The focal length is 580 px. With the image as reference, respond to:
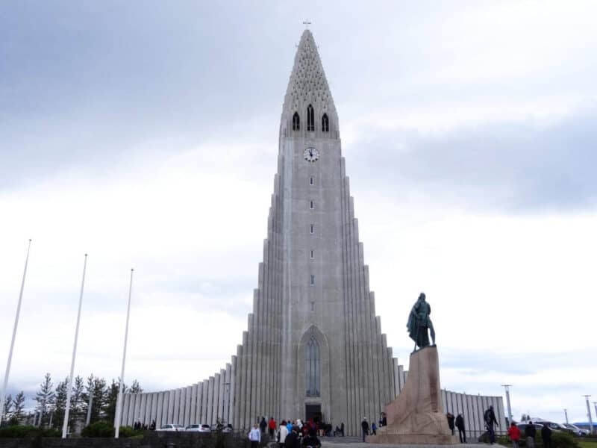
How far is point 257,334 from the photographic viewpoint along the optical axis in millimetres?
48750

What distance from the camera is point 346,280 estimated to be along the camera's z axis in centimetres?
5141

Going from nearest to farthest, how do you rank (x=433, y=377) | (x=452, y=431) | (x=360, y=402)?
(x=433, y=377) → (x=452, y=431) → (x=360, y=402)

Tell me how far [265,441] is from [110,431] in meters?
9.33

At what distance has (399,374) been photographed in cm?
4903

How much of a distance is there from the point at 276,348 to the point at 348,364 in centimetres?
628

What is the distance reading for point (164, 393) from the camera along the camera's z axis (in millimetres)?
51250

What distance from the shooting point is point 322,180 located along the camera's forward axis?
181 feet

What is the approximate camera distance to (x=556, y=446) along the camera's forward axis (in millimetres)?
24047

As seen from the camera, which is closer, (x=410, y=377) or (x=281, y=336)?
(x=410, y=377)

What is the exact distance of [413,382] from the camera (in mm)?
25656

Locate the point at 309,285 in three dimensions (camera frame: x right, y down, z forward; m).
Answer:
(0.96, 5.44, 51.19)

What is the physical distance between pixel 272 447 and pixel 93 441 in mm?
8096

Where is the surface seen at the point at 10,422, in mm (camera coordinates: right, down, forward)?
(-26778, 18443, 53875)

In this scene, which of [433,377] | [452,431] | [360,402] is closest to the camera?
[433,377]

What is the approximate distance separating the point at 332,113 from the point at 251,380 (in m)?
27.3

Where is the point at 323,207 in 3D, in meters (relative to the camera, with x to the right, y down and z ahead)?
(2.34, -1.50, 54.28)

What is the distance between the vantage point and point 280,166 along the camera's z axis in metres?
56.1

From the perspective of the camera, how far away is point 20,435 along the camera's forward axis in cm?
2897

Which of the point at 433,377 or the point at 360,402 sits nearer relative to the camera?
the point at 433,377

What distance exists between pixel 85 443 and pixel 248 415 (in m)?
22.6

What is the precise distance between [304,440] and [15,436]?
19.1 meters

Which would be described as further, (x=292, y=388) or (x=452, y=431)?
(x=292, y=388)
